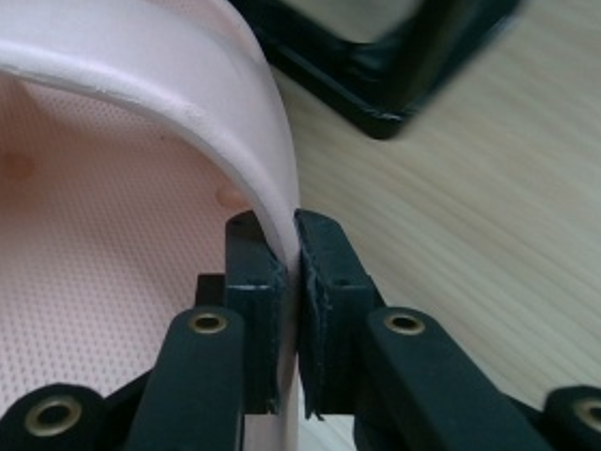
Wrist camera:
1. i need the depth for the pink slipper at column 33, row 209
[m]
About 0.146m from the camera.
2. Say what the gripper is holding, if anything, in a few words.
The rim of a pink object
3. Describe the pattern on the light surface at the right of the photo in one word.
Streaked
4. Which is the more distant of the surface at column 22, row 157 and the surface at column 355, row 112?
The surface at column 355, row 112 is more distant.
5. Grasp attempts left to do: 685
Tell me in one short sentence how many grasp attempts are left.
There are 685 grasp attempts left.
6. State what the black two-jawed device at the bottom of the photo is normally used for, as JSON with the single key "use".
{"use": "grasping and holding objects"}
